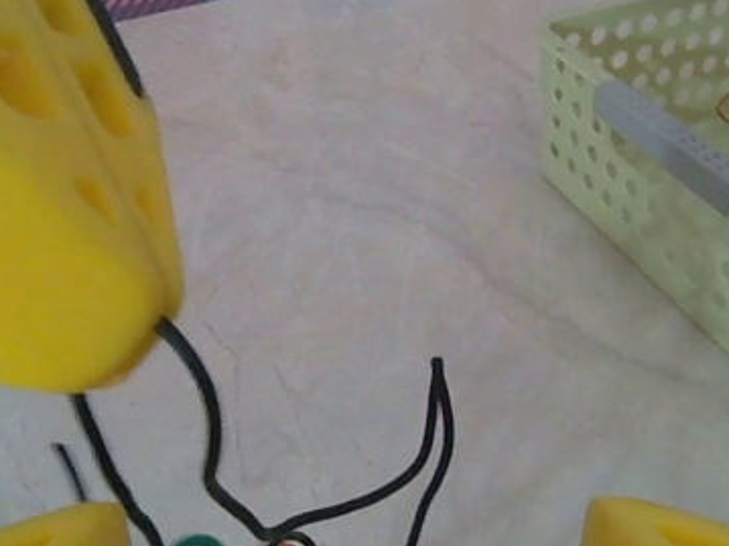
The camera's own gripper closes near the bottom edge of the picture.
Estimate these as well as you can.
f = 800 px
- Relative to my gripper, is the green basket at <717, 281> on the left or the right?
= right
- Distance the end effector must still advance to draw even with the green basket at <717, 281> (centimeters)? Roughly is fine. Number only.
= 20
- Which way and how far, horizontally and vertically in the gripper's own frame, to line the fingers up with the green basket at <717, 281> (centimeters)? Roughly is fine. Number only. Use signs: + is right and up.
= 14, -7
